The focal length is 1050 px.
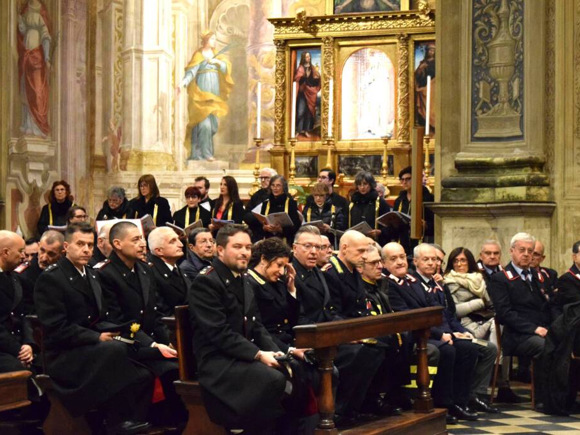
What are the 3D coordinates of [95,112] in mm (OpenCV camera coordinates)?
(-3135, -1698, 16926)

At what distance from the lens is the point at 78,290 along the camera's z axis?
6664 millimetres

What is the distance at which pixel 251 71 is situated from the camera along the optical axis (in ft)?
55.7

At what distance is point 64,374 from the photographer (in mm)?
6508

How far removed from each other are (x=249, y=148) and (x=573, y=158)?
7.43 m

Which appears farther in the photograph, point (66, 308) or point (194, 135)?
point (194, 135)

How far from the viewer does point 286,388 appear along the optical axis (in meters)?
6.25

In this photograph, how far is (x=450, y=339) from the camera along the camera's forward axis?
27.4 ft

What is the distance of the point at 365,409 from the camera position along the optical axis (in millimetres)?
7596

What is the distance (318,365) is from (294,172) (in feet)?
31.1

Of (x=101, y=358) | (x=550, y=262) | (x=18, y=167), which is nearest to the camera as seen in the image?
(x=101, y=358)

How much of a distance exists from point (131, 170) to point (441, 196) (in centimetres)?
716

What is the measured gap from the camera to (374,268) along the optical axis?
7.79m

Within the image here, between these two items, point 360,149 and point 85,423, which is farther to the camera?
point 360,149

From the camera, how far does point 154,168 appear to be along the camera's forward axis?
55.3 feet

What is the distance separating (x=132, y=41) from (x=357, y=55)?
3.64 metres

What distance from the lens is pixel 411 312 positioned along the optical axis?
24.0 ft

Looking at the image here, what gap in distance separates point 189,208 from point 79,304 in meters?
5.49

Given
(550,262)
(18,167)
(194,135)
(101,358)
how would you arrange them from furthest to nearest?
(194,135), (18,167), (550,262), (101,358)

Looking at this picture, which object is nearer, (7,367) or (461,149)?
(7,367)

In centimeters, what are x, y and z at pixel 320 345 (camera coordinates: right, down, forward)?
(18, 76, 617)

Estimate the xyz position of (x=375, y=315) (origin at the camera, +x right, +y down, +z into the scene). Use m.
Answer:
(0.57, 0.66, 7.01)

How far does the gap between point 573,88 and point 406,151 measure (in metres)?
5.29
